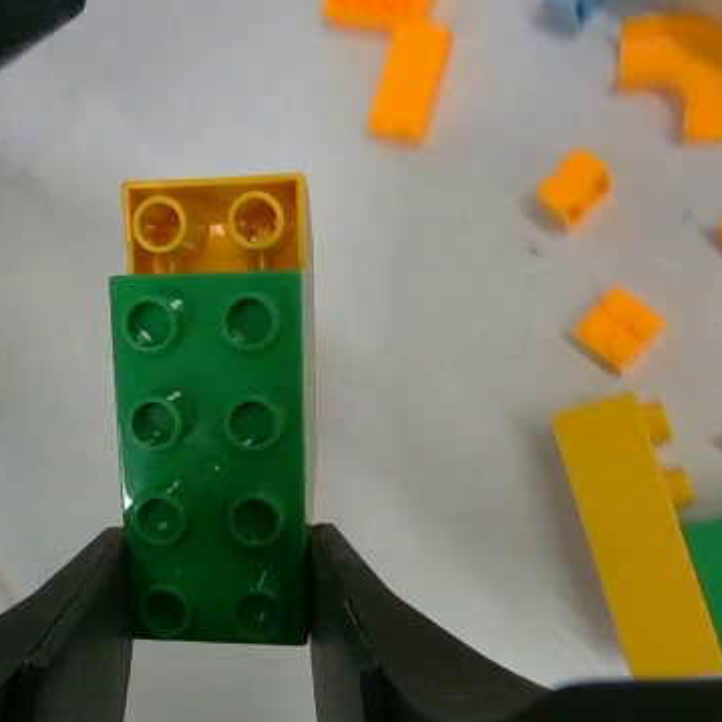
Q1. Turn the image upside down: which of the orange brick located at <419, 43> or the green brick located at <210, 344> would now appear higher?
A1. the green brick

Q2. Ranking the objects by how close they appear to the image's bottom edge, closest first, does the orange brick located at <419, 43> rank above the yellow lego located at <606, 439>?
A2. no

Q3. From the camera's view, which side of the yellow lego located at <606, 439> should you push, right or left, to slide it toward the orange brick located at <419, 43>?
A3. right

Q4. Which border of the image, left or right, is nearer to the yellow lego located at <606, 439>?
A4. right

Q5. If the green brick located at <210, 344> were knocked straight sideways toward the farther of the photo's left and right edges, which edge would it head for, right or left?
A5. right

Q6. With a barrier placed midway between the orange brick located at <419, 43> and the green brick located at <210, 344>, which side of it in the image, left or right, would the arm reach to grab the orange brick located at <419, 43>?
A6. right

